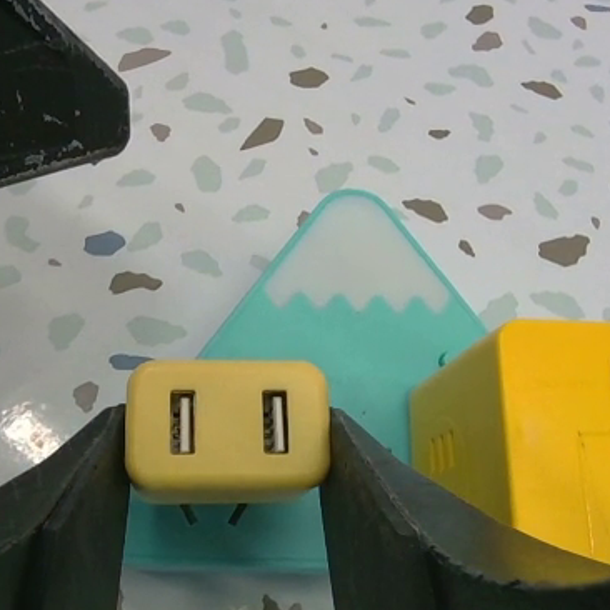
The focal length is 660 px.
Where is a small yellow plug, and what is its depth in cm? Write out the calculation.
Position in the image: (220, 432)
Opposite edges: (127, 432), (327, 432)
Size in pixels = 327 - 127 = 200 px
Real size: about 3.9 cm
Distance from the camera = focal length * real size / size in pixels = 660 * 3.9 / 200 = 12.9 cm
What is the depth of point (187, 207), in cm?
26.6
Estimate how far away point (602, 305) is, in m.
0.255
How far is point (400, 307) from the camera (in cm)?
19.1
